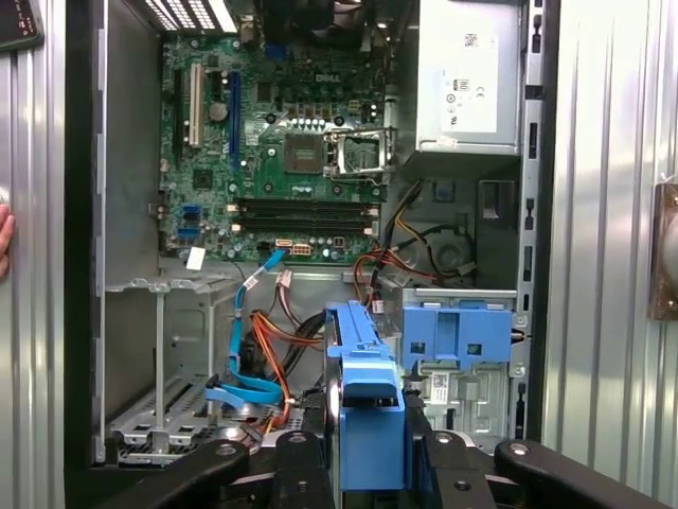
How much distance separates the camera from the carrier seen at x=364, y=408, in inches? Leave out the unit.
5.3
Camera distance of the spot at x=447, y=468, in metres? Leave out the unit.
0.095
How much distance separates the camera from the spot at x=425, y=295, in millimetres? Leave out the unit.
319
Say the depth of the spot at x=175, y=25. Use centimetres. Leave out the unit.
45.0
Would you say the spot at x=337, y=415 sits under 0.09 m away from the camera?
no
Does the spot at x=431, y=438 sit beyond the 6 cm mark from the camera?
yes
